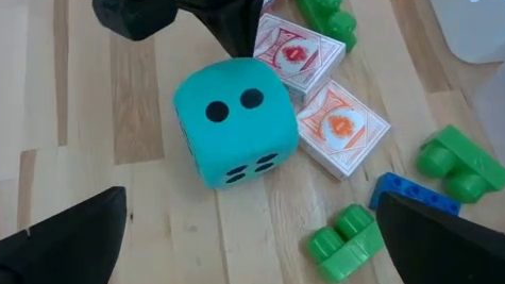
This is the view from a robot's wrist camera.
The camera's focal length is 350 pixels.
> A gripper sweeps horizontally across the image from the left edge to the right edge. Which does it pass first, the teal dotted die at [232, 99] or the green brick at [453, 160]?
the teal dotted die
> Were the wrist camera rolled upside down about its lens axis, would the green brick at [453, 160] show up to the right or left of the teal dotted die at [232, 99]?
left
